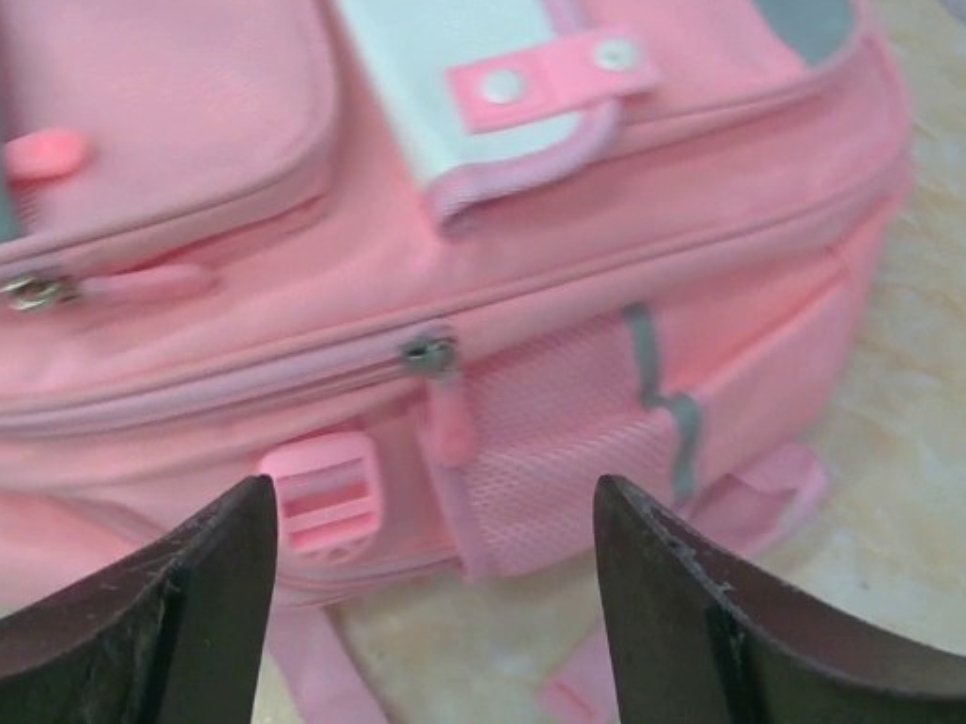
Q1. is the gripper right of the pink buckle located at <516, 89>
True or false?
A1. False

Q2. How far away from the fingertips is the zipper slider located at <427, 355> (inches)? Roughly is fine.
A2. 3 in

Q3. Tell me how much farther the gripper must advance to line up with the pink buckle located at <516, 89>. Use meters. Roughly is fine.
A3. 0.13 m

